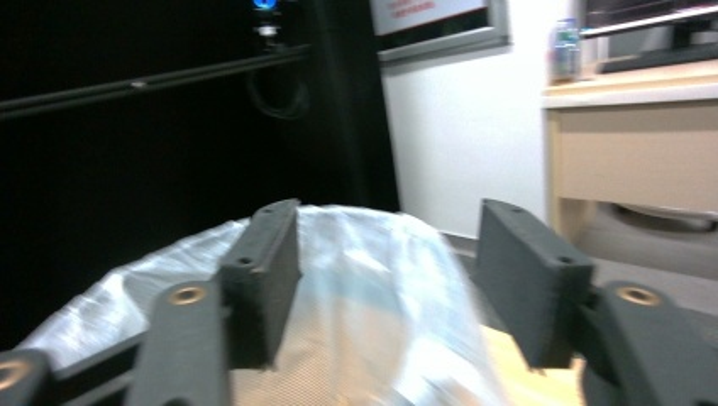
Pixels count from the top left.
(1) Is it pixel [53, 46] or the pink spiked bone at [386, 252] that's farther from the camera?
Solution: No pink spiked bone in view, so I can't say.
